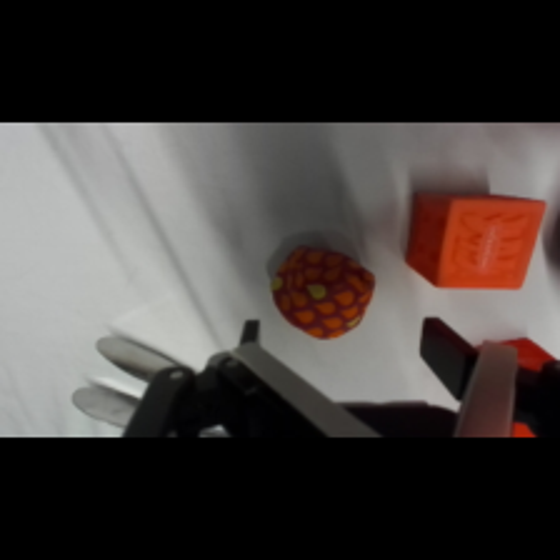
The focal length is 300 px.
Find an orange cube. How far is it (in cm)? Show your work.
Location: (473, 241)
Opposite edges: (471, 287), (477, 195)
Apparent span = sqrt((477 - 471)**2 + (287 - 195)**2) = 92 px
Real span ~ 5.8 cm
Depth = focal length * real span / apparent span = 300 * 5.8 / 92 = 18.9 cm
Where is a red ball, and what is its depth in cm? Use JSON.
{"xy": [326, 291], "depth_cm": 20.0}
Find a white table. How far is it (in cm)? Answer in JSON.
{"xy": [163, 213], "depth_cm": 22.7}
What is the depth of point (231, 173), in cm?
21.7
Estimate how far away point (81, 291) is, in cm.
24.8
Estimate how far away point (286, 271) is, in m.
0.212
